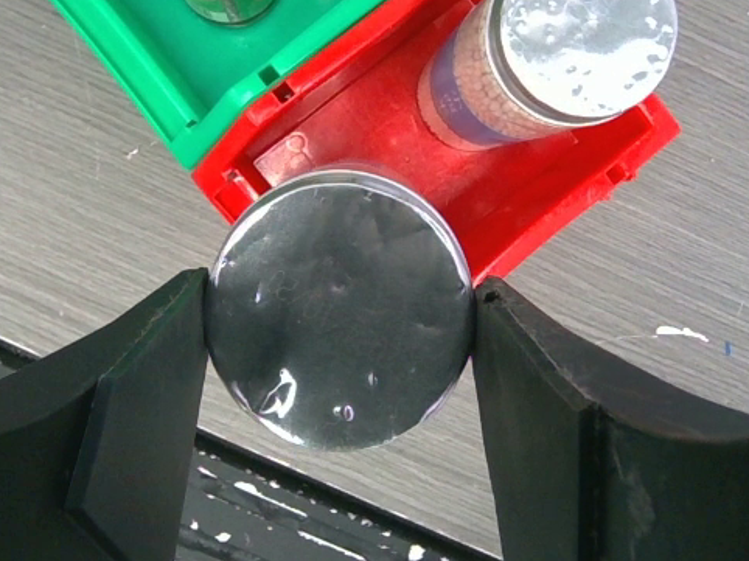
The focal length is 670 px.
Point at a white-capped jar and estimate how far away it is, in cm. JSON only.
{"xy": [341, 310], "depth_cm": 13.5}
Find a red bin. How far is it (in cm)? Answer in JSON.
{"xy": [571, 177], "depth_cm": 29.9}
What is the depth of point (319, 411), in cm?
13.8
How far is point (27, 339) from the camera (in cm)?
34.6
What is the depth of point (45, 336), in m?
0.346
